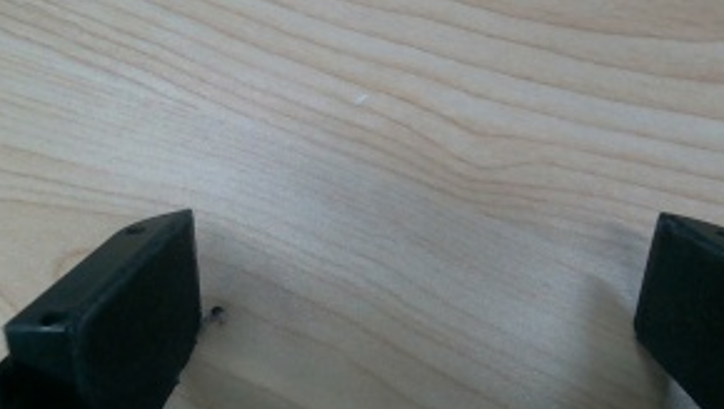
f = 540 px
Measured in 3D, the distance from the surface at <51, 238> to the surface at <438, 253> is eight centimetres.
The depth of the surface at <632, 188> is twelve centimetres.
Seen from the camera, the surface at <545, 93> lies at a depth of thirteen centimetres.
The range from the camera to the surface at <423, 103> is thirteen centimetres.
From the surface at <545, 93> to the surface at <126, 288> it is ten centimetres.
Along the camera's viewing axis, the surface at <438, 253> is eleven centimetres out.
